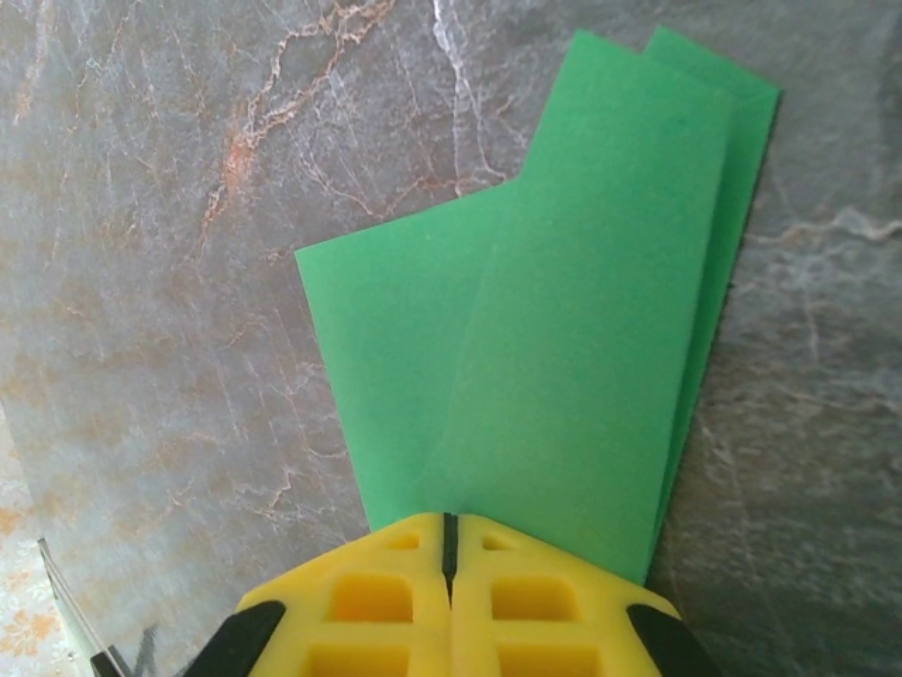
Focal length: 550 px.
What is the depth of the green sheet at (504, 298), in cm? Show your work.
Actual span ≈ 7.1 cm
Endpoints: (447, 510), (575, 39)
Span in the image = √((575 − 447)² + (510 − 39)²) = 488 px
Depth = focal length × actual span / span in the image = 550 × 7.1 / 488 = 8.0 cm
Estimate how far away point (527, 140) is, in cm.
6.7
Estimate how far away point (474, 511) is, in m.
0.088
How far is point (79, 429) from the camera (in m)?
0.297
